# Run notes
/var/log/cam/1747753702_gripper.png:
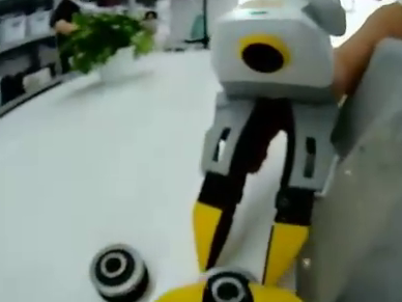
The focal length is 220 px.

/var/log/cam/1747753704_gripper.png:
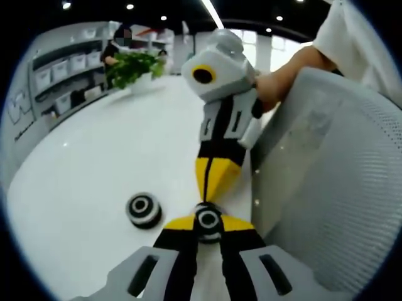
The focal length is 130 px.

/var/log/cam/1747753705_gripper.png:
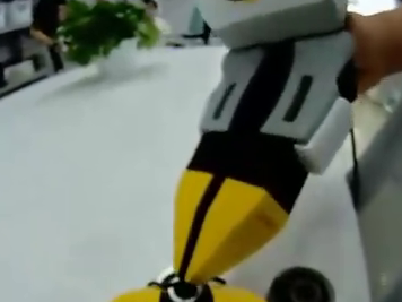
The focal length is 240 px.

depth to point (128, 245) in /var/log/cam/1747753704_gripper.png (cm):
10.7
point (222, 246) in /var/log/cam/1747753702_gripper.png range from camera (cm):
15.0
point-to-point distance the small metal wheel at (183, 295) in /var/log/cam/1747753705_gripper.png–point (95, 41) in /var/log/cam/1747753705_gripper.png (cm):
74.0
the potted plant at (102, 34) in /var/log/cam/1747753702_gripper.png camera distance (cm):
62.1
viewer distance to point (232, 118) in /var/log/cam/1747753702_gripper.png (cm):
15.9
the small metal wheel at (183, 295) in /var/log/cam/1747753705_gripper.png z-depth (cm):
11.3
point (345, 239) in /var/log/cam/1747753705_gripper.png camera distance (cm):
16.4
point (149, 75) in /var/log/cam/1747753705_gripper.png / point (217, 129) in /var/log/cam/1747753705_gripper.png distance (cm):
70.0
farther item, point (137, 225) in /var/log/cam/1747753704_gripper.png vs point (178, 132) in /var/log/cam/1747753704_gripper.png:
point (178, 132) in /var/log/cam/1747753704_gripper.png
